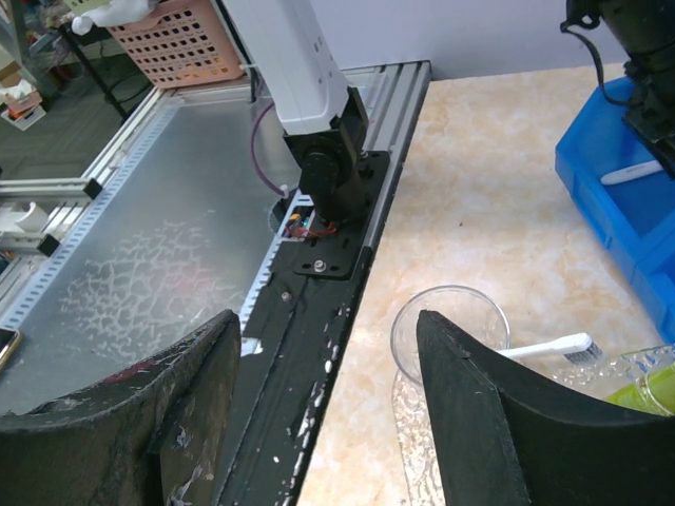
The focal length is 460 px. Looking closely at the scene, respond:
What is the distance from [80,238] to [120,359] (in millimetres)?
268

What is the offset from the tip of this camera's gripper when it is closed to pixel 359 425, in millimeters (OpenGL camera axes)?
(21, -130, -250)

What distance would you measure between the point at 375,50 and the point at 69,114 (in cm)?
302.1

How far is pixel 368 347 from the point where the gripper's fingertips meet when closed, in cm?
30.3

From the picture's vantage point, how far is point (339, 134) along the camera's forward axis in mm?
423

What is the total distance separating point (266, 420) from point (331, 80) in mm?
318

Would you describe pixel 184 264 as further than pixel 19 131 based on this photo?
No

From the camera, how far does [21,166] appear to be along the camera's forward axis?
9.152 feet

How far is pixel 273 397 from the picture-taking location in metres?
0.437

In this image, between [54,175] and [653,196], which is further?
[54,175]

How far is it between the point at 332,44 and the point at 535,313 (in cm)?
53.9

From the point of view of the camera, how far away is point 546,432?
6.0 cm

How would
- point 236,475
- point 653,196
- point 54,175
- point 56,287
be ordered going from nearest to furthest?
point 236,475
point 653,196
point 56,287
point 54,175

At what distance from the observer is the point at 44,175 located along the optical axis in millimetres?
2600

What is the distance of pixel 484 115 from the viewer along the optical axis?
1.935 ft

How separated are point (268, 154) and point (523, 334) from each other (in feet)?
1.462

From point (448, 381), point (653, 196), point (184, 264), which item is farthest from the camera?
point (184, 264)

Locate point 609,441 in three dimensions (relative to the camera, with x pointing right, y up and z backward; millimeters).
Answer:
(28, -20, -47)

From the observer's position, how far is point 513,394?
0.078 m

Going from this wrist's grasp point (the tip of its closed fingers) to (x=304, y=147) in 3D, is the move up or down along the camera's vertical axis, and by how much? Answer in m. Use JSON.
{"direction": "up", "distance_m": 0.123}

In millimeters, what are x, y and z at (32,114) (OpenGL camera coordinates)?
(-2140, 973, -3199)

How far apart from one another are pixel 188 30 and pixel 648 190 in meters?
0.725

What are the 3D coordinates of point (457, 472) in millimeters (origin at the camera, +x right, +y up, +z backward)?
(28, -51, -103)

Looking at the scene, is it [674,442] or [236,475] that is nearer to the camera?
[674,442]

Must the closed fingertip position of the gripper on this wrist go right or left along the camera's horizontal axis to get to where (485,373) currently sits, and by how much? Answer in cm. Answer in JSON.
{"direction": "right", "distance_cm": 3.2}

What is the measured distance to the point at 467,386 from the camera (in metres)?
0.094

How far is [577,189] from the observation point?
1.407ft
